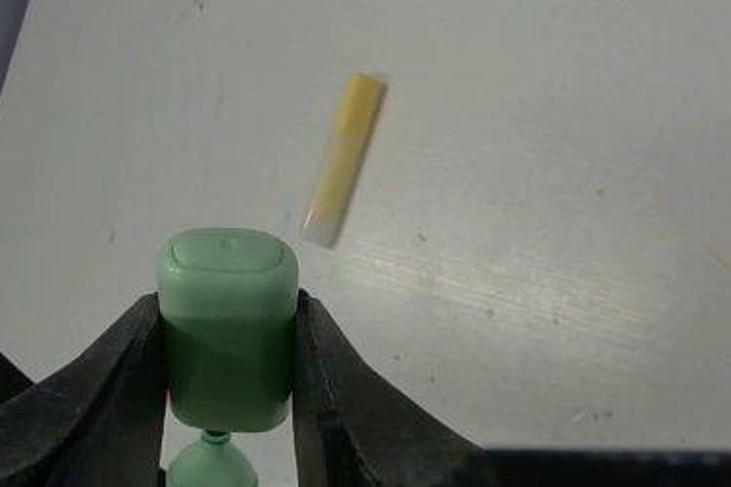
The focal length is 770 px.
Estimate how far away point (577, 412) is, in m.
0.405
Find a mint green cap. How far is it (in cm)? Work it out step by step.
Position in the image: (227, 281)
Edge pixels: (164, 330), (293, 330)
Size in pixels = 293 - 164 = 129 px
Physical size ≈ 2.2 cm
Distance from the camera = focal length * physical size / size in pixels = 770 * 2.2 / 129 = 13.1 cm
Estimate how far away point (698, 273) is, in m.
0.387
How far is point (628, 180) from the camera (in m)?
0.416
